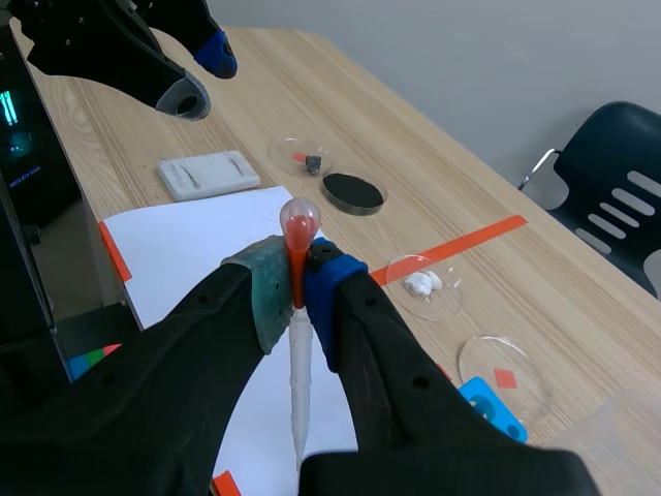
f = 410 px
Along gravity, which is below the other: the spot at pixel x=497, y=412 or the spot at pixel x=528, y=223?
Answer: the spot at pixel x=528, y=223
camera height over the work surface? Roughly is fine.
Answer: about 0.31 meters
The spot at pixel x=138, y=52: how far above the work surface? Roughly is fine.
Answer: about 0.21 meters
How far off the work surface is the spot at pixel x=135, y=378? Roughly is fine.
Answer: about 0.25 meters
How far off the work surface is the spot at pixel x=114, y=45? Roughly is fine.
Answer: about 0.21 meters
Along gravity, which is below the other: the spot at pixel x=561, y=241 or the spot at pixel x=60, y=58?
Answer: the spot at pixel x=561, y=241
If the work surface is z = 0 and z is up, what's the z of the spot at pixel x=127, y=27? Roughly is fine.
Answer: about 0.22 meters
